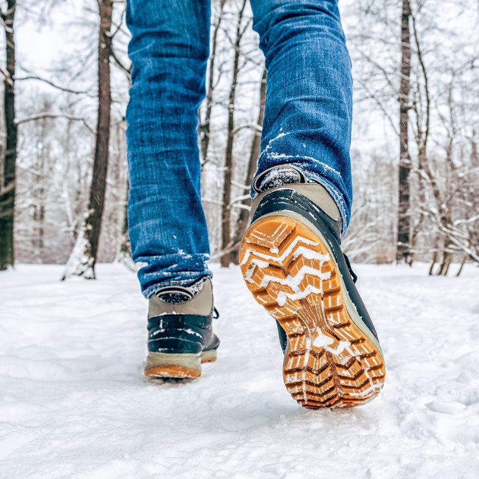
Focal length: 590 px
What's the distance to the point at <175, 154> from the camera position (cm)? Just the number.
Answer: 104.6
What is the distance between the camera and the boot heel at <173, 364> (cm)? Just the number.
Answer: 101.1
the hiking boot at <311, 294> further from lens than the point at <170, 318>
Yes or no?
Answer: no
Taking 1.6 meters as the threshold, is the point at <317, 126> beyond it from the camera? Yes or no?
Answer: no
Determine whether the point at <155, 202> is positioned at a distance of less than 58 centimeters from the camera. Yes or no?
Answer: no
